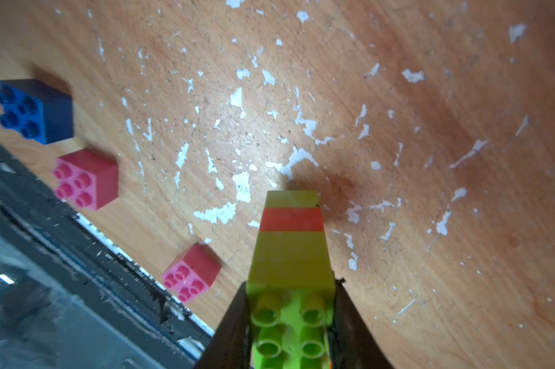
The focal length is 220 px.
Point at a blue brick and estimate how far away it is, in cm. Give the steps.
Location: (36, 107)
Edge pixels: (32, 79), (34, 139)
Span in the image = sqrt((34 - 32)^2 + (139 - 79)^2) = 60 px
True span: about 4.0 cm
Distance = focal length * true span / span in the image = 220 * 4.0 / 60 = 14.7 cm
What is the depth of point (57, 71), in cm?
15.4
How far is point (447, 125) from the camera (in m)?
0.121
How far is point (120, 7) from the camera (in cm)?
13.1
